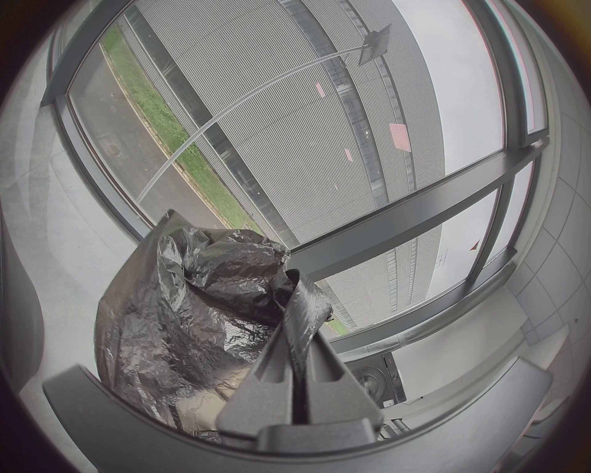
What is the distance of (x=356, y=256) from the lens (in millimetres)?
581
